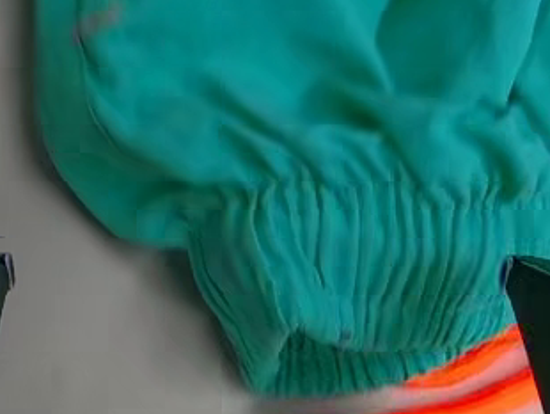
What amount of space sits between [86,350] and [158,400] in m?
0.015

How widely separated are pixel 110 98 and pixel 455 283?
0.067 m

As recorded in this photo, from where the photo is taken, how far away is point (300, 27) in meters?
0.120

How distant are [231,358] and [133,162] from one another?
38 mm

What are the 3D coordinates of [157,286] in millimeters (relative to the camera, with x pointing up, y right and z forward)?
(-14, -21, 122)

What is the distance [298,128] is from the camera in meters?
0.115

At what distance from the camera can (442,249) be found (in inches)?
4.69

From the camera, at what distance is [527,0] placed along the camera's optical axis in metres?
0.130

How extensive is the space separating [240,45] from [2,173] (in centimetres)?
4.9

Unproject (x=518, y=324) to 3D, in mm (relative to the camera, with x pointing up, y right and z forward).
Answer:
(-16, 34, 101)

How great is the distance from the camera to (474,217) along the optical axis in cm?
11.6

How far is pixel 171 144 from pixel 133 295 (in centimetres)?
2.7

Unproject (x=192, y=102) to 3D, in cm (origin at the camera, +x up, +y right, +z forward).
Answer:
(1.7, -1.4, 11.5)

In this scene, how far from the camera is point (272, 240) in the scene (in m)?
0.115

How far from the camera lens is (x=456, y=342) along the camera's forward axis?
0.410 ft

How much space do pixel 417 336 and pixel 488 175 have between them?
0.030 metres

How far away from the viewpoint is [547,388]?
0.304ft

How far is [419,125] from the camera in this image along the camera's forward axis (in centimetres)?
11.7
